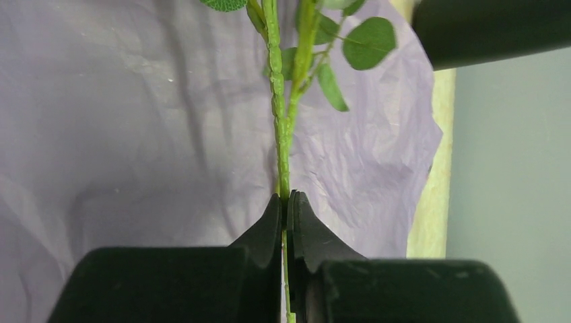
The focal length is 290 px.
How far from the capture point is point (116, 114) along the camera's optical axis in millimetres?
108

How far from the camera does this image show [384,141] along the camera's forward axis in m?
0.281

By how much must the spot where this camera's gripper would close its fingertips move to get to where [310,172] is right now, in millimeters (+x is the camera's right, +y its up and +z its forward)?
(14, 11, 58)

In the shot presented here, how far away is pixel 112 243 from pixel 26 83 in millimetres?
60

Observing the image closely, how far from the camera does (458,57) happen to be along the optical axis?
0.366 m

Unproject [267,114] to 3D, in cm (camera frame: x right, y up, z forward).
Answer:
(-1.4, 2.8, 17.5)

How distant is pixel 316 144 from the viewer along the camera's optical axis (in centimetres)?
21.2

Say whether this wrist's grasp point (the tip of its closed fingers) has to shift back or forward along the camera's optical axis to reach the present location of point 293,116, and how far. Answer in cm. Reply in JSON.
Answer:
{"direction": "forward", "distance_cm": 2.8}

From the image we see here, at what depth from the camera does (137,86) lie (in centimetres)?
11.5

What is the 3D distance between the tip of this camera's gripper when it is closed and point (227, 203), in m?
0.034

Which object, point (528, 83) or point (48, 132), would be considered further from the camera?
point (528, 83)

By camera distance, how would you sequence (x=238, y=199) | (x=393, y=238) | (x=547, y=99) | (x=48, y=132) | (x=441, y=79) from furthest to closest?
1. (x=547, y=99)
2. (x=441, y=79)
3. (x=393, y=238)
4. (x=238, y=199)
5. (x=48, y=132)

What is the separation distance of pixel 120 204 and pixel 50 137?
3.3cm

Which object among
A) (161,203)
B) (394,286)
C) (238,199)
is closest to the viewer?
(394,286)

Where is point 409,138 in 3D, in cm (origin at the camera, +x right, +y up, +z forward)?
(12.6, 2.5, 30.7)

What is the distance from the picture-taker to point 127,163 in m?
0.112

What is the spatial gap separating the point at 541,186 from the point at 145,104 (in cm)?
77.9

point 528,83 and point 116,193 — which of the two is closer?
point 116,193

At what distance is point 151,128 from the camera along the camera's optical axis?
0.120 metres

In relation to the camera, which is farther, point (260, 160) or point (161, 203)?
point (260, 160)

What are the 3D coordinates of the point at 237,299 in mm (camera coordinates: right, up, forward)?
(-6, -14, 30)

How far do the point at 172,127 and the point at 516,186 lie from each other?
75.9cm

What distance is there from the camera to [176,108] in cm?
12.9

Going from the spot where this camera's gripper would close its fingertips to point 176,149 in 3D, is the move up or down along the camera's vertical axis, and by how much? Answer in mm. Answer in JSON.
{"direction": "up", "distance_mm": 25}

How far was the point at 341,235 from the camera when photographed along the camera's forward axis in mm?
243

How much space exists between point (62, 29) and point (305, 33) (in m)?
0.115

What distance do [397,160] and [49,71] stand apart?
285 mm
